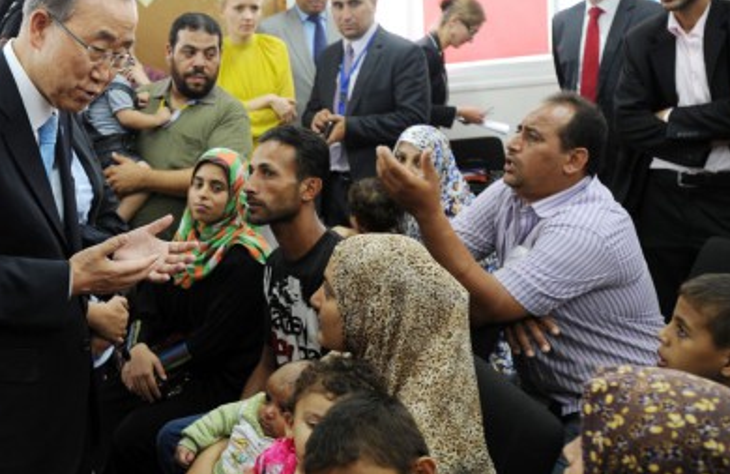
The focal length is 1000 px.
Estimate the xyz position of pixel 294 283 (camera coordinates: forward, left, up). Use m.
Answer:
(2.69, 0.19, -0.13)

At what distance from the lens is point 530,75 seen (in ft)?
19.2

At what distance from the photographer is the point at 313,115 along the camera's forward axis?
15.2ft

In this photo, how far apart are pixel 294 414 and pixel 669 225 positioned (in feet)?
7.23

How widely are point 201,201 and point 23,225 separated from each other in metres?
1.28

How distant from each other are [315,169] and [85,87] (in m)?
1.22

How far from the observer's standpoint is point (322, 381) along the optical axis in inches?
78.1

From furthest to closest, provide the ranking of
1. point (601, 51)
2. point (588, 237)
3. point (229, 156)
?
point (601, 51) → point (229, 156) → point (588, 237)

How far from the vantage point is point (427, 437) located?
1.95 m

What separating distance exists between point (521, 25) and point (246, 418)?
4.11 meters

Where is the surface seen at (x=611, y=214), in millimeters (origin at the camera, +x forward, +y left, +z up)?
(2481, -592, 53)

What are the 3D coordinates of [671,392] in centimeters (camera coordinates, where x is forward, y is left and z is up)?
(128, -38, -19)

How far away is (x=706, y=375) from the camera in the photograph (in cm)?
201

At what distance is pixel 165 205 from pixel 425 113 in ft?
4.23

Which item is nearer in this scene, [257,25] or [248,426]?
[248,426]

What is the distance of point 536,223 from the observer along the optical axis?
262 centimetres

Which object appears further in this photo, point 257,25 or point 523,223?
point 257,25

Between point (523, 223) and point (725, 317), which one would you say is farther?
point (523, 223)

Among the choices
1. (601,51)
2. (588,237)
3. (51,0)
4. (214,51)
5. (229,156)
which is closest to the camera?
(51,0)

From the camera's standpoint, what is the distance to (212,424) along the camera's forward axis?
8.16 ft

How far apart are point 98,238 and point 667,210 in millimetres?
2250

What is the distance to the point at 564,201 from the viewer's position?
101 inches

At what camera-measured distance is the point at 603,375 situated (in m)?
1.37
